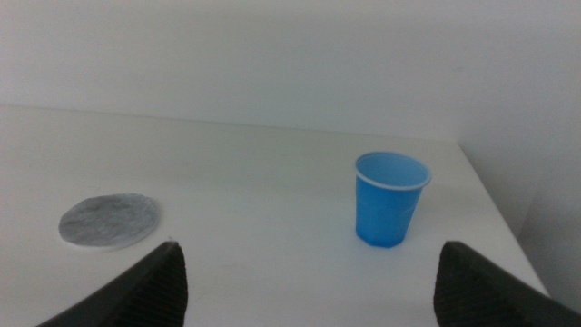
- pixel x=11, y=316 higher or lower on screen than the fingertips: lower
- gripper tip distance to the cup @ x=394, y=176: 0.302 m
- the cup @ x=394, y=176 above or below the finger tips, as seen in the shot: above
